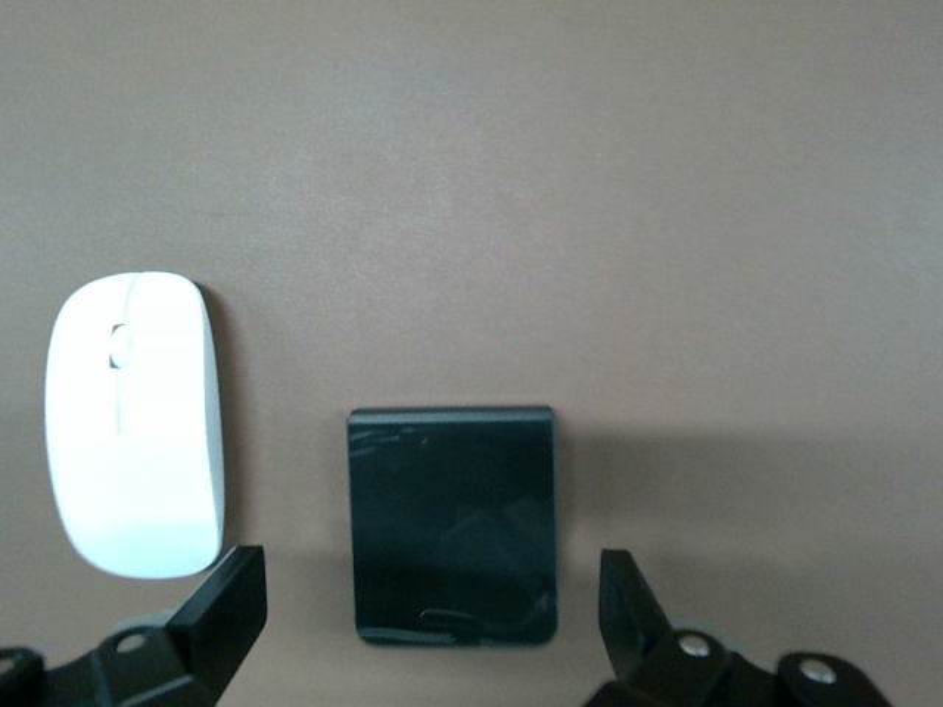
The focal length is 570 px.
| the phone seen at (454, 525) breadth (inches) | 2.8 |
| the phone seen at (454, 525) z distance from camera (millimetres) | 196 |
